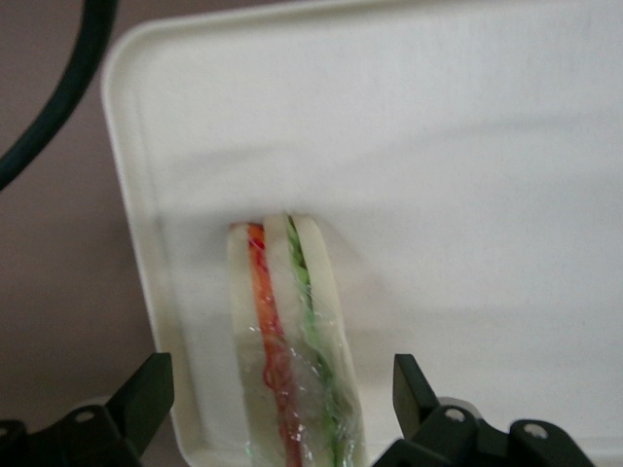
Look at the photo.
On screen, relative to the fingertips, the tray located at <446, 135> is higher.
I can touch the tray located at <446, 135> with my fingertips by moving 79 mm right, 98 mm up and 42 mm forward.
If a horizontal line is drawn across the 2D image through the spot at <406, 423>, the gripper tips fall above it.
